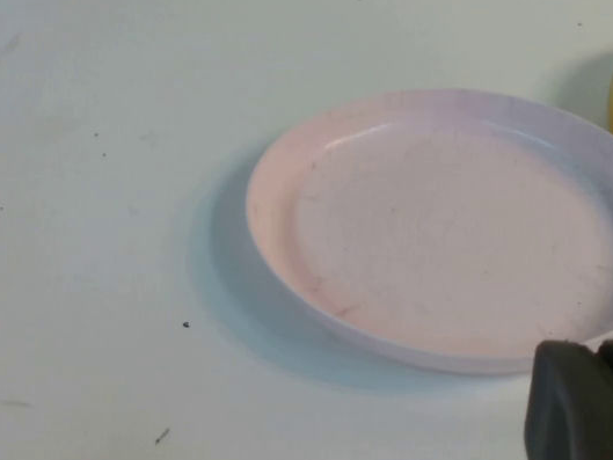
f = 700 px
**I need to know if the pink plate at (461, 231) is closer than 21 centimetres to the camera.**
no

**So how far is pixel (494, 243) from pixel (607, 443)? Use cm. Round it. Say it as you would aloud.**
twenty-five centimetres

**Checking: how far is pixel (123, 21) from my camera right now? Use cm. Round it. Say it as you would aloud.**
fifty centimetres

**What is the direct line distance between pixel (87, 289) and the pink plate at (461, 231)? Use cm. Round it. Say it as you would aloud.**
seventeen centimetres

